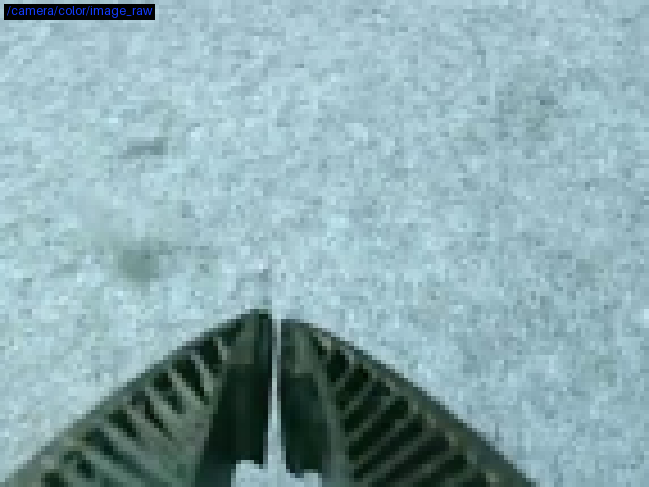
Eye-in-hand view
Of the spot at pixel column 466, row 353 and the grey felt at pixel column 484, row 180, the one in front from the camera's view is the spot at pixel column 466, row 353.
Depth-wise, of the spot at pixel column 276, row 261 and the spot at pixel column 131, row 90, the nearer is the spot at pixel column 276, row 261.
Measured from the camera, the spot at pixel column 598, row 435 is 0.214 metres away.
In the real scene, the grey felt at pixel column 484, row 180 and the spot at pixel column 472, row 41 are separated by 0.069 metres, point to point.
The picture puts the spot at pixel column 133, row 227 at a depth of 0.285 metres.
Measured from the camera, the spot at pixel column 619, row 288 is 0.239 metres away.
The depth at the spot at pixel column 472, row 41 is 0.319 metres.
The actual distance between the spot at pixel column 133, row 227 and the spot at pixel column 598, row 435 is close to 0.149 metres.
